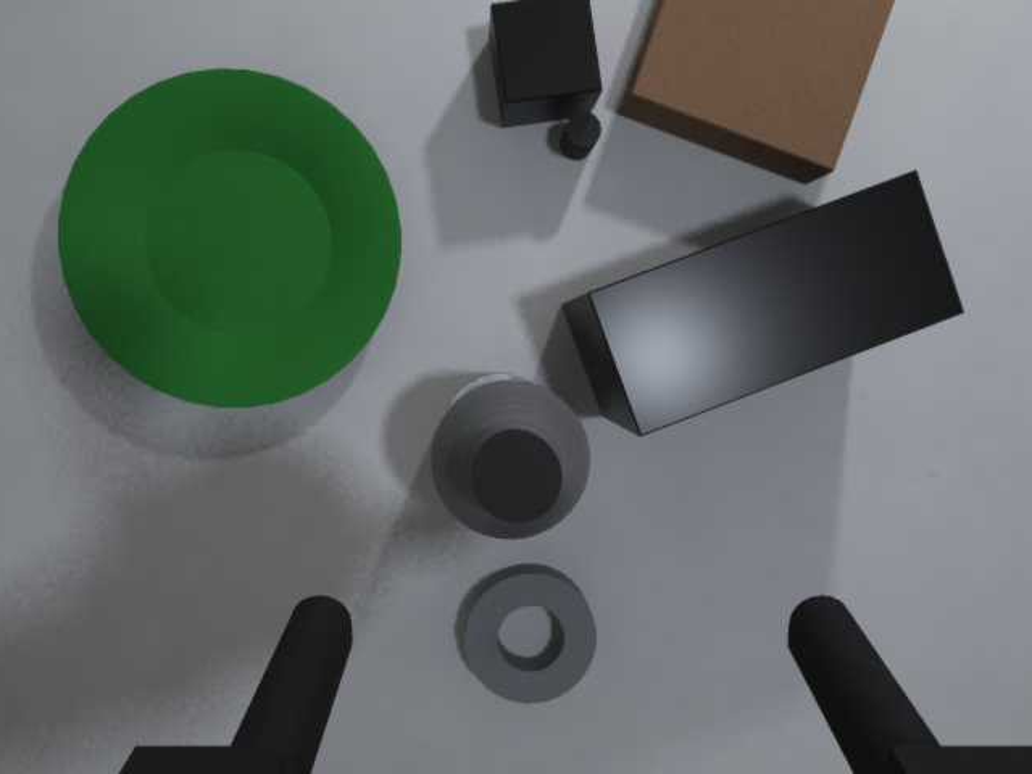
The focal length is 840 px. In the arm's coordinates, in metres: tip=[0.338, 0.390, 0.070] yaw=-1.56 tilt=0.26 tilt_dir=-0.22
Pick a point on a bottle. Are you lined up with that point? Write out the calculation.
Bottle: pixel (510, 457)
Going straight down, the gripper lands at: (528, 510)
Gap right in the picture ≈ -0.006 m
Gap up in the picture ≈ 0.018 m
Picture right, in the arm's axes = (cos(yaw), sin(yaw)) = (cos(-1.56), sin(-1.56)) = (0.011, -1.000)
Picture up, in the arm's axes = (-sin(yaw), cos(yaw)) = (1.000, 0.011)
Move = gap right × picture right + gap up × picture up = -0.006 × (0.011, -1.000) + 0.018 × (1.000, 0.011) = (0.018, 0.006) m
New position = tip + move = (0.338, 0.390) + (0.018, 0.006) = (0.356, 0.396) m
Distance to move = √(0.018² + 0.006²) = 0.019 m
Lined up (within 0.02 m)? 0.019 < 0.02, so yes
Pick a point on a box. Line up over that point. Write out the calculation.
Box: pixel (765, 307)
Going straight down, the gripper lands at: (528, 510)
Gap right in the picture ≈ 0.095 m
Gap up in the picture ≈ 0.069 m
Picture right, in the arm's axes = (cos(yaw), sin(yaw)) = (cos(-1.56), sin(-1.56)) = (0.011, -1.000)
Picture up, in the arm's axes = (-sin(yaw), cos(yaw)) = (1.000, 0.011)
Move = gap right × picture right + gap up × picture up = 0.095 × (0.011, -1.000) + 0.069 × (1.000, 0.011) = (0.070, -0.094) m
New position = tip + move = (0.338, 0.390) + (0.070, -0.094) = (0.408, 0.296) m
Distance to move = √(0.070² + (-0.094)²) = 0.117 m
Already lined up (within 0.02 m)? 0.117 ≥ 0.02, so no
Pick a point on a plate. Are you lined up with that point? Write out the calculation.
Plate: pixel (229, 237)
Going straight down, the gripper lands at: (528, 510)
Gap right in the picture ≈ -0.132 m
Gap up in the picture ≈ 0.106 m
Picture right, in the arm's axes = (cos(yaw), sin(yaw)) = (cos(-1.56), sin(-1.56)) = (0.011, -1.000)
Picture up, in the arm's axes = (-sin(yaw), cos(yaw)) = (1.000, 0.011)
Move = gap right × picture right + gap up × picture up = -0.132 × (0.011, -1.000) + 0.106 × (1.000, 0.011) = (0.105, 0.133) m
New position = tip + move = (0.338, 0.390) + (0.105, 0.133) = (0.443, 0.523) m
Distance to move = √(0.105² + 0.133²) = 0.169 m
Lined up (within 0.02 m)? 0.169 ≥ 0.02, so no
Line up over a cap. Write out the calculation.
Cap: pixel (579, 136)
Going straight down, the gripper lands at: (528, 510)
Gap right in the picture ≈ 0.032 m
Gap up in the picture ≈ 0.150 m
Picture right, in the arm's axes = (cos(yaw), sin(yaw)) = (cos(-1.56), sin(-1.56)) = (0.011, -1.000)
Picture up, in the arm's axes = (-sin(yaw), cos(yaw)) = (1.000, 0.011)
Move = gap right × picture right + gap up × picture up = 0.032 × (0.011, -1.000) + 0.150 × (1.000, 0.011) = (0.150, -0.030) m
New position = tip + move = (0.338, 0.390) + (0.150, -0.030) = (0.488, 0.360) m
Distance to move = √(0.150² + (-0.030)²) = 0.153 m
Already lined up (within 0.02 m)? 0.153 ≥ 0.02, so no
